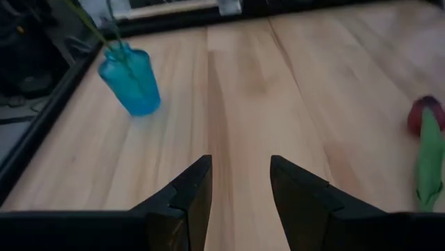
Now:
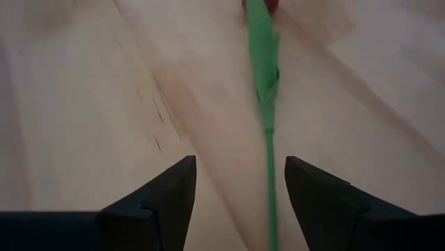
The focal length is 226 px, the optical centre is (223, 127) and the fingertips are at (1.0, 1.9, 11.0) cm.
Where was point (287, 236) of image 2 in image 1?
out of view
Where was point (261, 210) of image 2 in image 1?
out of view
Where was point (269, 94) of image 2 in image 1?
[431, 199]
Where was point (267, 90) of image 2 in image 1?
[430, 195]
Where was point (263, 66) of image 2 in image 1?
[429, 176]
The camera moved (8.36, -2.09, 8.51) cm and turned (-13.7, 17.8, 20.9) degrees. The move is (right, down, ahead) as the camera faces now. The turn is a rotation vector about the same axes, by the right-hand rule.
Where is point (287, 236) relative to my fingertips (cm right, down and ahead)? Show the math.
In image 1: out of view, so can't triangulate
Estimated depth: about 13.0 cm
Right of the camera = (x - centre x) * depth / focal length = (287 - 223) * 13.0 / 226 = 3.7 cm
Down from the camera = (y - centre y) * depth / focal length = (236 - 127) * 13.0 / 226 = 6.3 cm
Offset = (right, down, depth) - fingertips = (3.7, 6.3, 13.0) - (1.0, 1.9, 11.0) = (2.7, 4.4, 2.0) cm
If I closed now, would that point be between the fingertips? no
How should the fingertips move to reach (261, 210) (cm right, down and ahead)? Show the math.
In image 1: out of view, so can't triangulate
Estimated depth: about 13.7 cm
Right of the camera = (x - centre x) * depth / focal length = (261 - 223) * 13.7 / 226 = 2.3 cm
Down from the camera = (y - centre y) * depth / focal length = (210 - 127) * 13.7 / 226 = 5.0 cm
Offset = (right, down, depth) - fingertips = (2.3, 5.0, 13.7) - (1.0, 1.9, 11.0) = (1.3, 3.1, 2.7) cm
If I closed now, would that point be between the fingertips? no
